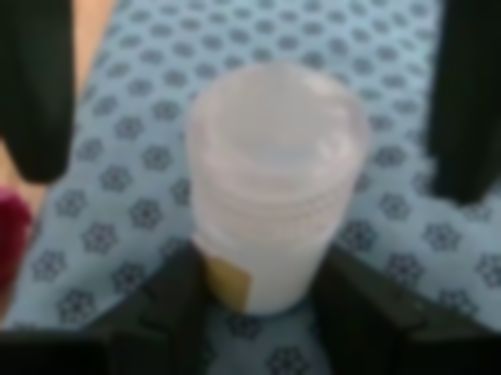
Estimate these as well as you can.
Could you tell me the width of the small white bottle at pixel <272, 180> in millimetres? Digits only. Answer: 32
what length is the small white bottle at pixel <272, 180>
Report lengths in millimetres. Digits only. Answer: 58
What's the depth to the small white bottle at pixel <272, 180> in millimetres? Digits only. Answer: 63
